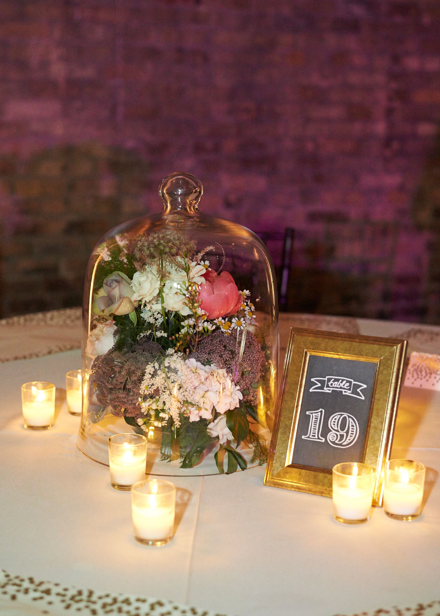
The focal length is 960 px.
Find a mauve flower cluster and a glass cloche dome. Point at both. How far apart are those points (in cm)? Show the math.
Mauve flower cluster: pixel (123, 377), depth ≈ 125.4 cm
Glass cloche dome: pixel (181, 338), depth ≈ 127.2 cm
Offset across the image ≈ 9.0 cm
Depth offset = 127.2 - 125.4 = 1.8 cm
Distance = √(offset across the image² + depth offset²) = √(9.0² + 1.8²) = 9.2 cm
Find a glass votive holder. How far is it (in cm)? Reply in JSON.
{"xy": [153, 511], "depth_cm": 107.9}
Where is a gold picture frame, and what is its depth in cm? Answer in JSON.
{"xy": [374, 420], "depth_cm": 121.1}
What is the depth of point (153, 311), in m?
1.277
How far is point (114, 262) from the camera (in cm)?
133.5
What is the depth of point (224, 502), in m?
1.184
